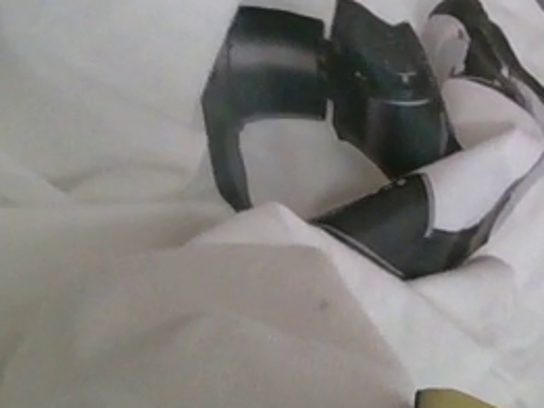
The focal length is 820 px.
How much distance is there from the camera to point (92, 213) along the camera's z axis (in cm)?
20.5

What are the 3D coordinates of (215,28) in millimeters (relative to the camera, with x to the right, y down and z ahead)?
(-16, -51, 239)

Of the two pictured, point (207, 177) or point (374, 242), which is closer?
point (374, 242)

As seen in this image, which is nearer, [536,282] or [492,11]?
[492,11]

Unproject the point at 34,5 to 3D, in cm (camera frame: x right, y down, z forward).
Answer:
(-5.5, -4.7, 20.0)

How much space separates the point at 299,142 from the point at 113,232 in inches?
3.30

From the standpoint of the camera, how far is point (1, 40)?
0.195 metres

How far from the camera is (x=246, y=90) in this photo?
0.262m

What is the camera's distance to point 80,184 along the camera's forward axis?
8.31 inches

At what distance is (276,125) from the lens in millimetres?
269

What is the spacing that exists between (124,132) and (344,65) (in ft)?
0.244

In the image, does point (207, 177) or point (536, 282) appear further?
point (536, 282)

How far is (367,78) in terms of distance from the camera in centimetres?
25.1

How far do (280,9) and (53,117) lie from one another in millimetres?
81

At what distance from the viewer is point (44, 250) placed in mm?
196

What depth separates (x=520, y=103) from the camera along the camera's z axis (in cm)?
31.0

